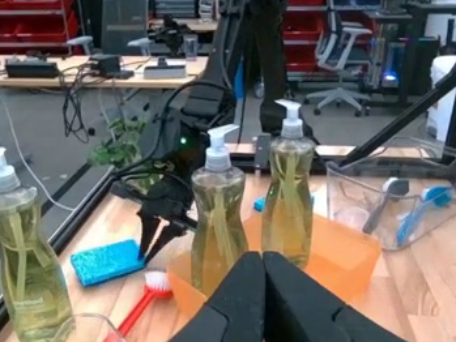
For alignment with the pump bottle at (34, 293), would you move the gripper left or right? left
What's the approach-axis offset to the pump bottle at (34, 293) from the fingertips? 322 mm
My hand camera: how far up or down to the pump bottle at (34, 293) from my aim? 210 mm down
